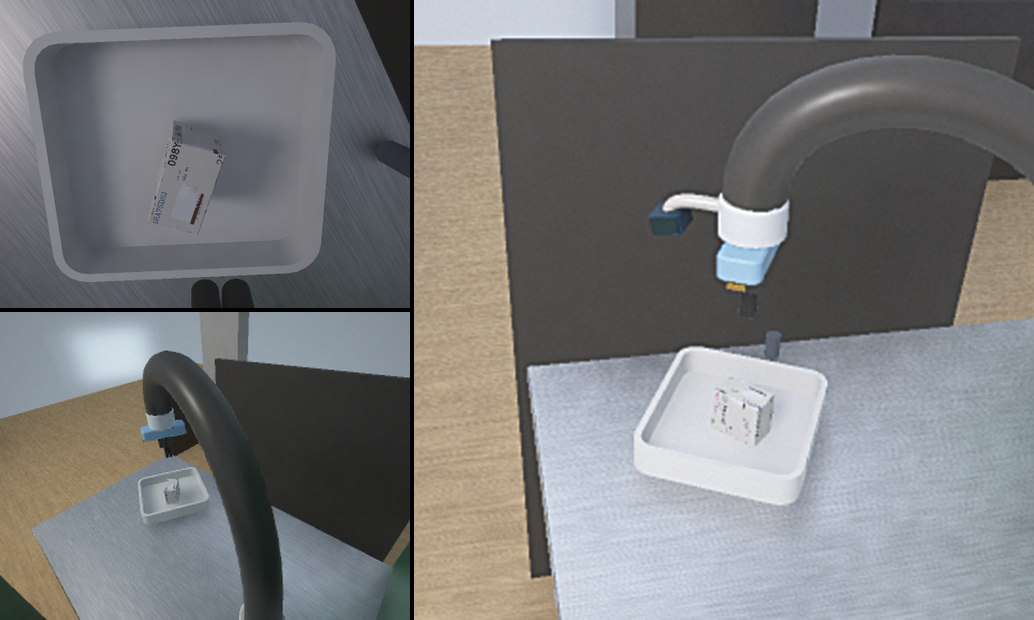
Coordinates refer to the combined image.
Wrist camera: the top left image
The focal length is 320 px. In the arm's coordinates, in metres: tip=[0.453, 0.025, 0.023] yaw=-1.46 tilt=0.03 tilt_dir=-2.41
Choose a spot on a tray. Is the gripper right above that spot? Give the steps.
Tray: pixel (128, 127)
Going straight down, the gripper lands at: (200, 180)
Error right in the picture ≈ -0.057 m
Error up in the picture ≈ 0.023 m
Picture right, in the arm's axes = (cos(yaw), sin(yaw)) = (cos(-1.46), sin(-1.46)) = (0.111, -0.994)
Picture up, in the arm's axes = (-sin(yaw), cos(yaw)) = (0.994, 0.111)
Move = error right × picture right + error up × picture up = -0.057 × (0.111, -0.994) + 0.023 × (0.994, 0.111) = (0.017, 0.059) m
Target = tip + move = (0.453, 0.025) + (0.017, 0.059) = (0.470, 0.084) m
Length of the move = √(0.017² + 0.059²) = 0.061 m
Lined up (within 0.02 m)? 0.061 ≥ 0.02, so no
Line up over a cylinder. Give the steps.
Cylinder: pixel (402, 159)
Going straight down, the gripper lands at: (200, 180)
Error right in the picture ≈ 0.157 m
Error up in the picture ≈ -0.001 m
Picture right, in the arm's axes = (cos(yaw), sin(yaw)) = (cos(-1.46), sin(-1.46)) = (0.111, -0.994)
Picture up, in the arm's axes = (-sin(yaw), cos(yaw)) = (0.994, 0.111)
Move = error right × picture right + error up × picture up = 0.157 × (0.111, -0.994) + (-0.001) × (0.994, 0.111) = (0.016, -0.156) m
Target = tip + move = (0.453, 0.025) + (0.016, -0.156) = (0.469, -0.131) m
Length of the move = √(0.016² + (-0.156)²) = 0.157 m
Lined up already (within 0.02 m)? 0.157 ≥ 0.02, so no
